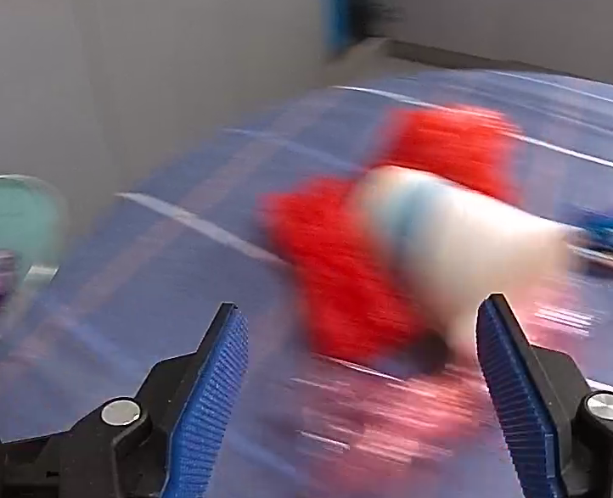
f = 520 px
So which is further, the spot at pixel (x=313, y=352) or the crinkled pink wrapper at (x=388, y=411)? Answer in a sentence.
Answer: Comparing the spot at pixel (x=313, y=352) with the crinkled pink wrapper at (x=388, y=411), the object at greater depth is the spot at pixel (x=313, y=352).
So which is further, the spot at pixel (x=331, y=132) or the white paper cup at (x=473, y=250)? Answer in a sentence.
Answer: Comparing the spot at pixel (x=331, y=132) with the white paper cup at (x=473, y=250), the object at greater depth is the spot at pixel (x=331, y=132).
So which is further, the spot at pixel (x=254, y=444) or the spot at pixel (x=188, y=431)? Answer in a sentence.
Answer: Comparing the spot at pixel (x=254, y=444) with the spot at pixel (x=188, y=431), the object at greater depth is the spot at pixel (x=254, y=444).
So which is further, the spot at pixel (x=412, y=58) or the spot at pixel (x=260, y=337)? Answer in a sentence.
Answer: Comparing the spot at pixel (x=412, y=58) with the spot at pixel (x=260, y=337), the object at greater depth is the spot at pixel (x=412, y=58).
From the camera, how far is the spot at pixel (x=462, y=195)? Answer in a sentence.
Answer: The spot at pixel (x=462, y=195) is at a depth of 22.8 centimeters.
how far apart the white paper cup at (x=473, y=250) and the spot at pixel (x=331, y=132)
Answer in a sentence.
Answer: In the real scene, the white paper cup at (x=473, y=250) and the spot at pixel (x=331, y=132) are separated by 19.0 centimeters, point to point.
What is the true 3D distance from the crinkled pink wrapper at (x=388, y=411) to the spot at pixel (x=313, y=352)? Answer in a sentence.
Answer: The actual distance between the crinkled pink wrapper at (x=388, y=411) and the spot at pixel (x=313, y=352) is close to 5.2 centimeters.
